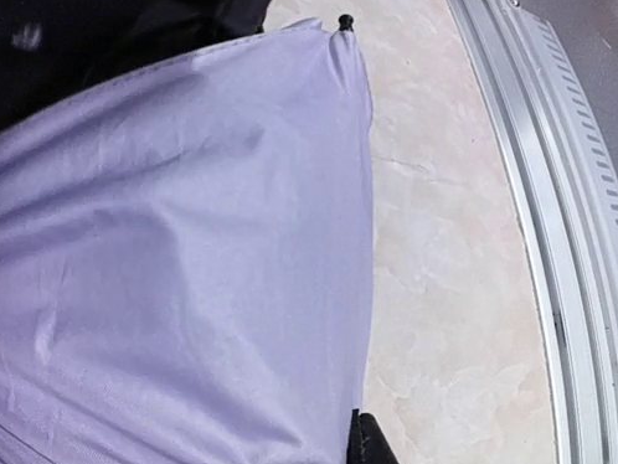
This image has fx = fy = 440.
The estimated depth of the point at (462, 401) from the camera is 15.7 cm.
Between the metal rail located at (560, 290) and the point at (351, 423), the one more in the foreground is the point at (351, 423).
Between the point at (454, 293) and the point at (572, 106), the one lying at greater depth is the point at (572, 106).
